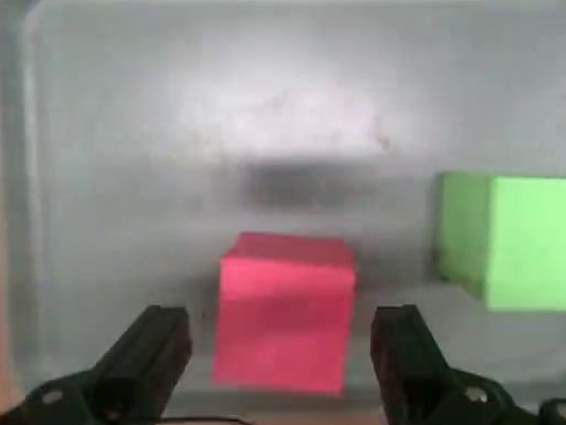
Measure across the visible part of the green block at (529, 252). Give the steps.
True size ≈ 6.3 cm
Opposite edges: (527, 310), (533, 177)
Apparent size = sqrt((533 - 527)^2 + (310 - 177)^2) = 133 px
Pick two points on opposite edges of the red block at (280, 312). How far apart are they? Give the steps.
True size ≈ 6.0 cm
Opposite edges: (218, 308), (351, 318)
Apparent size = sqrt((351 - 218)^2 + (318 - 308)^2) = 133 px
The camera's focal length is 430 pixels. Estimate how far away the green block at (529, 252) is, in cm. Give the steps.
Depth = focal length * true size / apparent size = 430 * 6.3 / 133 = 20.4 cm
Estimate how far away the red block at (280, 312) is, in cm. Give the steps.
Depth = focal length * true size / apparent size = 430 * 6.0 / 133 = 19.4 cm
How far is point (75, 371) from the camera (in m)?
0.257
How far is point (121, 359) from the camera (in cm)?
10.4
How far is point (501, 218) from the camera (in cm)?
19.6
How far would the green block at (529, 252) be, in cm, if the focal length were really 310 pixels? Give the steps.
Depth = focal length * true size / apparent size = 310 * 6.3 / 133 = 14.7 cm
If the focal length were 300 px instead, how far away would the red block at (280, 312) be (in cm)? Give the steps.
Depth = focal length * true size / apparent size = 300 * 6.0 / 133 = 13.5 cm
